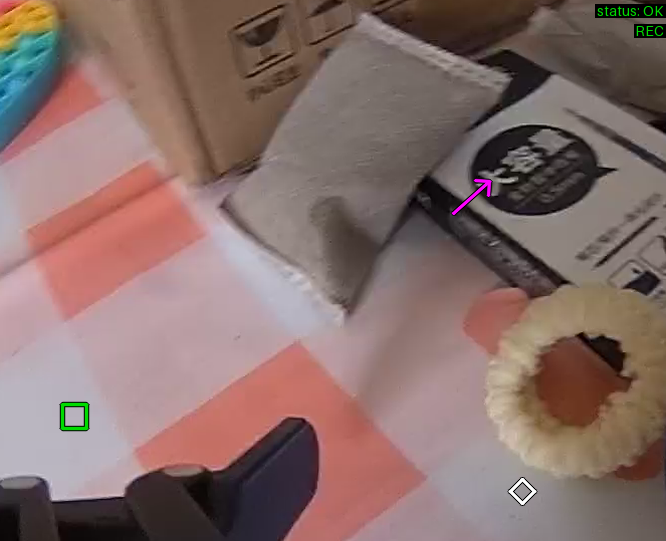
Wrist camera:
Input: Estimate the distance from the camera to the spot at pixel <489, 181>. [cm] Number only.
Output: 20.4
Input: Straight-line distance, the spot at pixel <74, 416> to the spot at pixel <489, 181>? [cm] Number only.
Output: 13.6
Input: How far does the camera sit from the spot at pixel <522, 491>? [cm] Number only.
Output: 16.3
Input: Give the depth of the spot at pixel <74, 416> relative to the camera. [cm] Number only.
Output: 20.4
